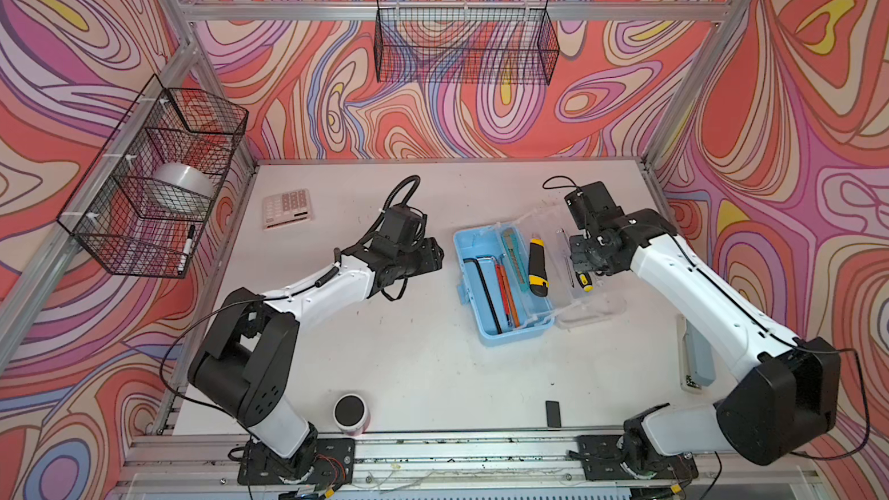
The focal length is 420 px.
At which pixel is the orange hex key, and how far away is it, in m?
(513, 307), 0.934 m
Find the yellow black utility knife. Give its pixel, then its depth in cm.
(538, 285), 88.1 cm
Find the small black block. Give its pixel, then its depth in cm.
(553, 415), 79.5 cm
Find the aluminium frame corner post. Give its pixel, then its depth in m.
(692, 96), 1.089 m
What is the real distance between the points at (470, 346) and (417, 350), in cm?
11.5
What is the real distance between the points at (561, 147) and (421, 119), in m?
0.43
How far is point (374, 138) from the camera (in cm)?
122.1
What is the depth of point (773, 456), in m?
0.42
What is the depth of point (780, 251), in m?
0.81
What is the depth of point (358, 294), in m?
0.63
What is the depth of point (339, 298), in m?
0.58
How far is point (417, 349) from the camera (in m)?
0.90
